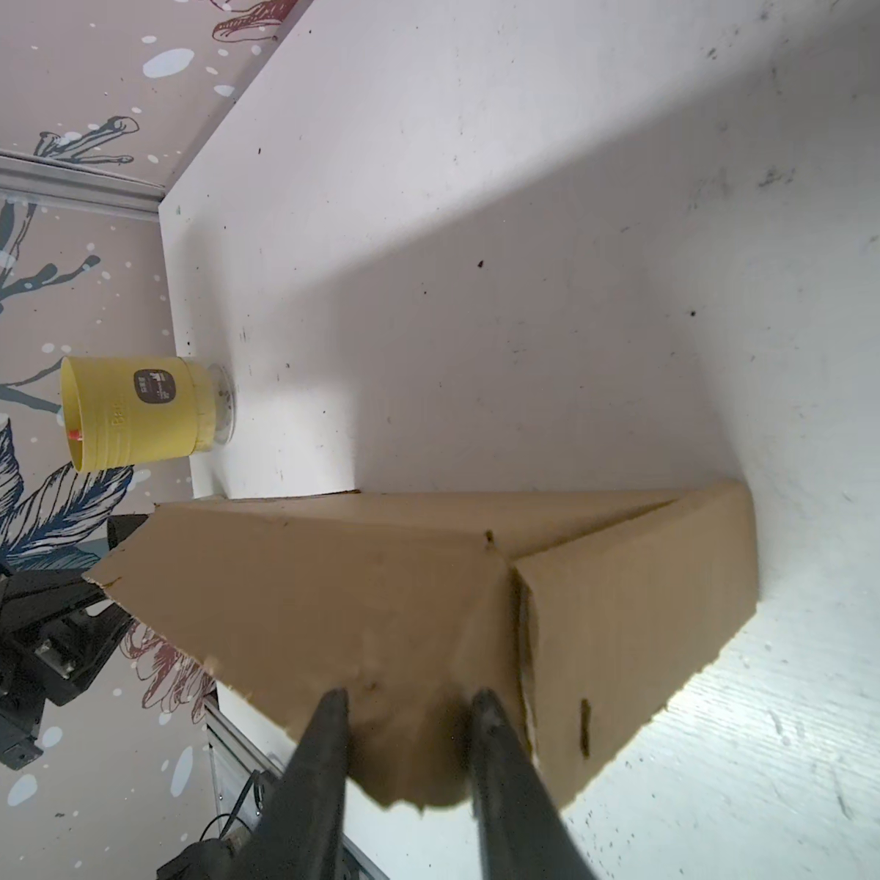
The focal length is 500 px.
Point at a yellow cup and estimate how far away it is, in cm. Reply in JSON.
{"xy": [141, 411], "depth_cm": 51.3}
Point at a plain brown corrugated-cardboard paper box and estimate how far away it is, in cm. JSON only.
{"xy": [570, 600], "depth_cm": 11.3}
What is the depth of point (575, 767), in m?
0.11
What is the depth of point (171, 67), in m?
0.52
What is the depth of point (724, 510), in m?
0.18
